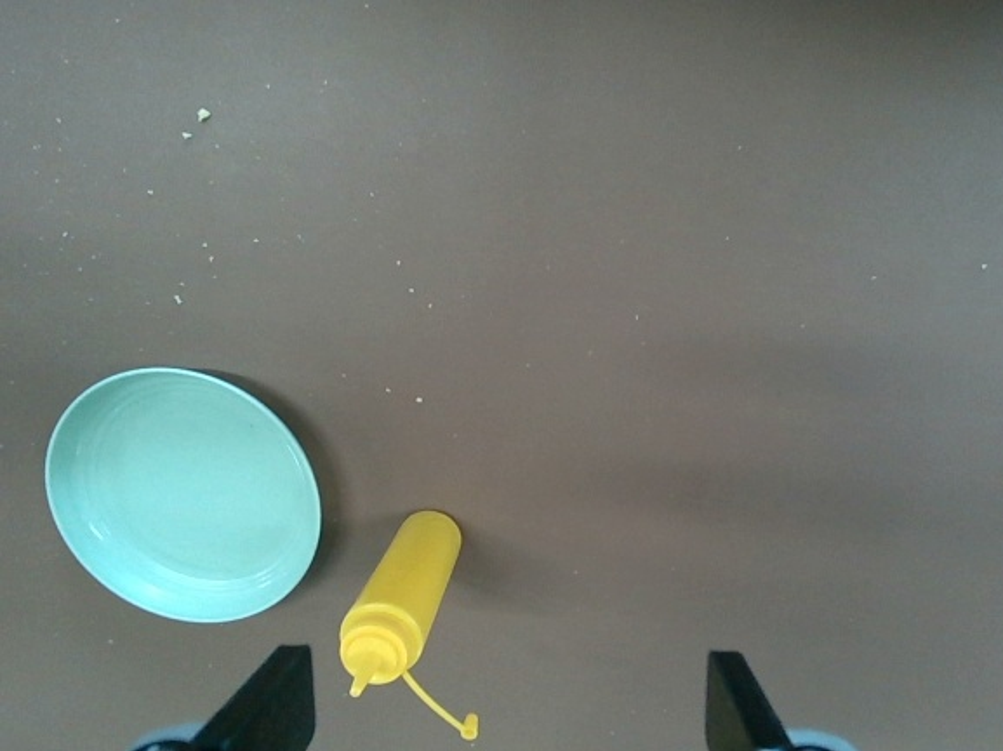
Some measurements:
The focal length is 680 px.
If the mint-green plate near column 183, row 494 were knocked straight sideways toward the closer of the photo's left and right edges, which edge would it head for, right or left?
Left

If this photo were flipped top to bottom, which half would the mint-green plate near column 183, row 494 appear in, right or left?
Left

